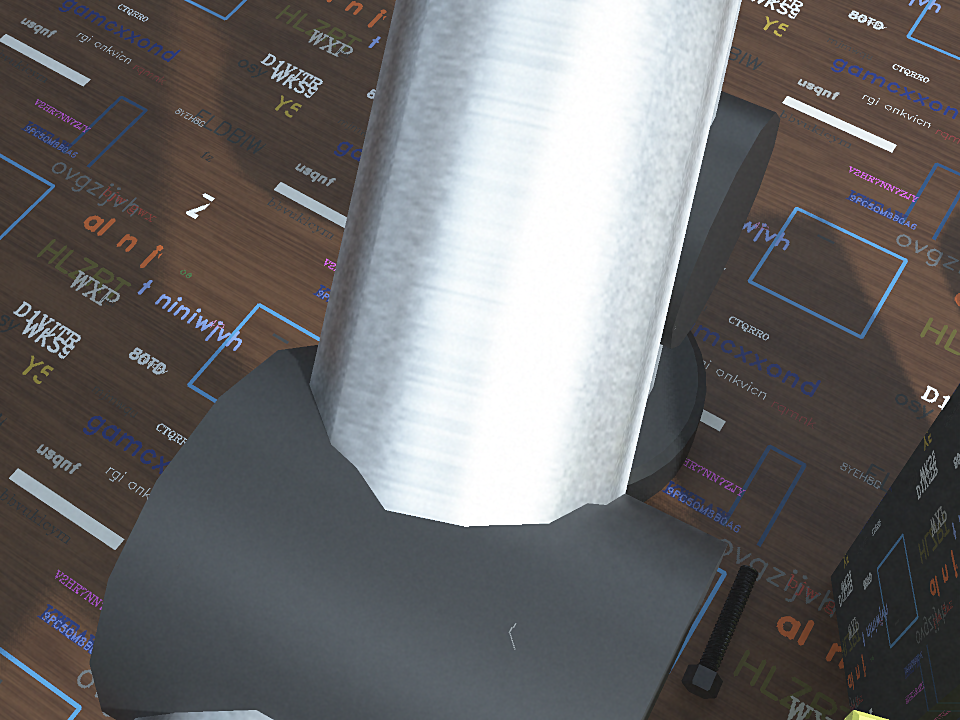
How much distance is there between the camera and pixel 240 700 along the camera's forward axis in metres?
0.20

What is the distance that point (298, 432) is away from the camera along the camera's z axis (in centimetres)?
21.4

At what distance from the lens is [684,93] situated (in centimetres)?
21.4

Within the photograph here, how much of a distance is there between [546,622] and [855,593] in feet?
1.01

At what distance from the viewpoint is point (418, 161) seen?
21.0 centimetres

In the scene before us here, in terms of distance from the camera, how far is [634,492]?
505mm

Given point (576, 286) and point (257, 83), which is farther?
point (257, 83)

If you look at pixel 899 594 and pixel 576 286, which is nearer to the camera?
pixel 576 286

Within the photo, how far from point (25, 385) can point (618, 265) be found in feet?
1.36

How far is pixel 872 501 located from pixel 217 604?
0.38 metres

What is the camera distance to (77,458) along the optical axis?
537mm

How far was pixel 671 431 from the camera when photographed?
502mm

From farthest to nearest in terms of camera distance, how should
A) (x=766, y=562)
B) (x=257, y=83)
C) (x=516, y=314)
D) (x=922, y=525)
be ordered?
(x=257, y=83), (x=766, y=562), (x=922, y=525), (x=516, y=314)

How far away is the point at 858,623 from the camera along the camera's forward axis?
0.47m

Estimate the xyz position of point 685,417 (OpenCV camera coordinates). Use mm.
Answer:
(83, 23, 505)

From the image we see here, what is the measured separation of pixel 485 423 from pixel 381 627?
0.04 m

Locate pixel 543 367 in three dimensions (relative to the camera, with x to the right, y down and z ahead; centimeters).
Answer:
(1.1, 0.1, 20.6)

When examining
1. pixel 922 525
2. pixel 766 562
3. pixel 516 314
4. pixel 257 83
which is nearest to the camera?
pixel 516 314

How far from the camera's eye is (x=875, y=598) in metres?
0.45

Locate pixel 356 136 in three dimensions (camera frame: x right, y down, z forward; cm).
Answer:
(-6.2, -11.2, 62.6)

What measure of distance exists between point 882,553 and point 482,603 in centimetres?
28.2

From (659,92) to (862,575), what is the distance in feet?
1.00
